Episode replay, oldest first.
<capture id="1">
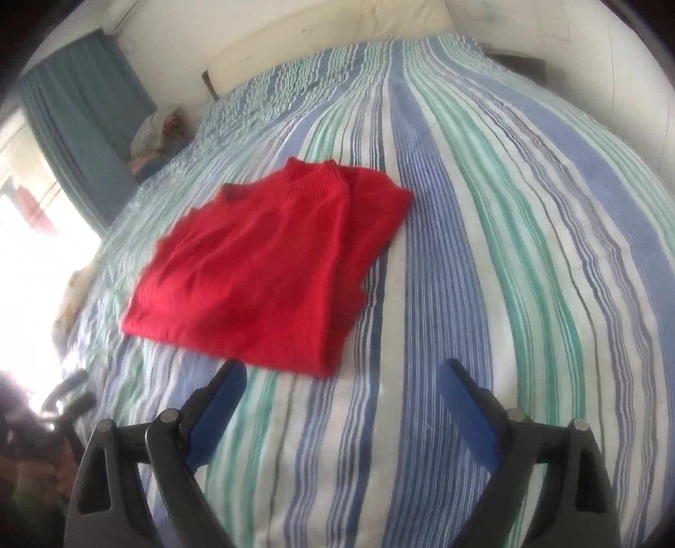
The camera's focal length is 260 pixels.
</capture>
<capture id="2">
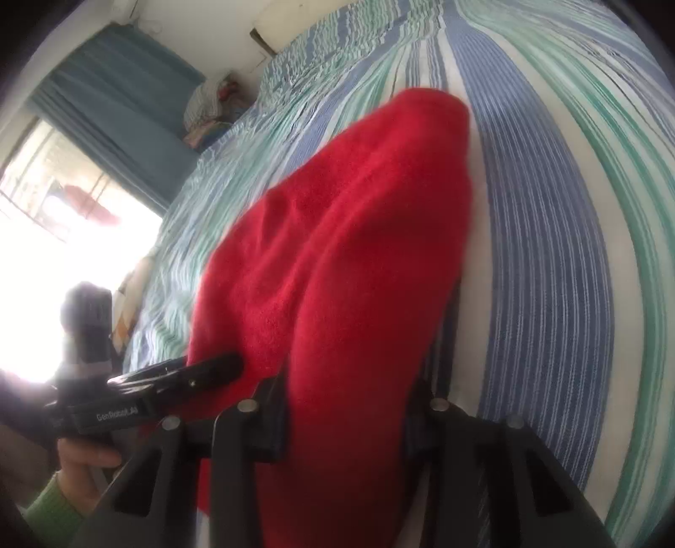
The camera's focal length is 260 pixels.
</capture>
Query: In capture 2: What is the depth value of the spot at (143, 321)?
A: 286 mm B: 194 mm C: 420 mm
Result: C: 420 mm
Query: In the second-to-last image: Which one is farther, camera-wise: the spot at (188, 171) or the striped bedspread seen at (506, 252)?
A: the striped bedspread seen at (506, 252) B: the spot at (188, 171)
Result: B: the spot at (188, 171)
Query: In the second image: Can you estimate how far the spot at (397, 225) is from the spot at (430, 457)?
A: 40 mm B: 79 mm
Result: B: 79 mm
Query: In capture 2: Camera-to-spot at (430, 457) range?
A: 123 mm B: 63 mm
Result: B: 63 mm
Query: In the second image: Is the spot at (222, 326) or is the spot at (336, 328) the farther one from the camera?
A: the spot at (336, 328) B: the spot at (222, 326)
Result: B: the spot at (222, 326)
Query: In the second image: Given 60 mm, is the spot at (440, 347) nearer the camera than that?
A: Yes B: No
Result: B: No
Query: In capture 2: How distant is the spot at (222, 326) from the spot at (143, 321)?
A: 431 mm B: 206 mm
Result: A: 431 mm
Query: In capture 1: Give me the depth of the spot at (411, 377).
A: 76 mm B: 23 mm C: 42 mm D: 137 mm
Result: D: 137 mm
